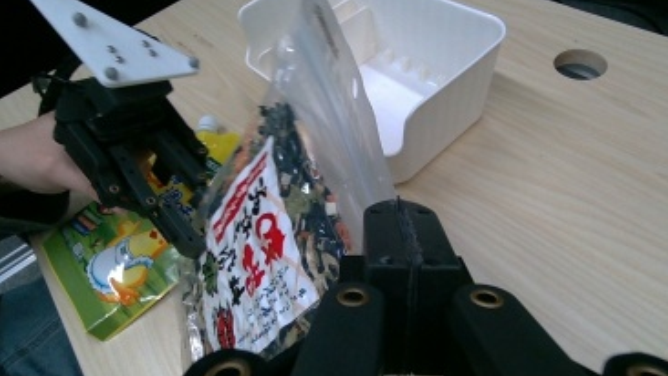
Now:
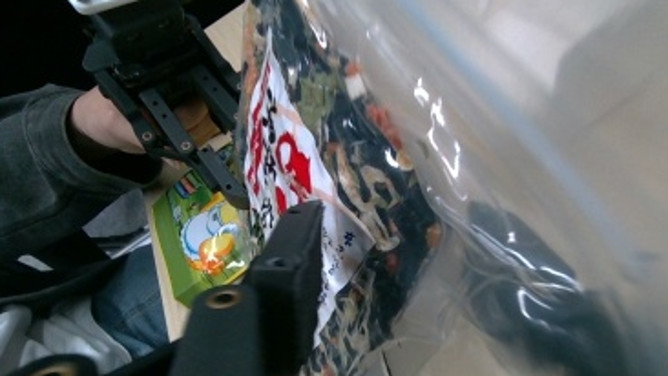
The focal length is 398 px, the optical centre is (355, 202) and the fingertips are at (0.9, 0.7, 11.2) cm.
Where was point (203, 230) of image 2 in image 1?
[112, 265]
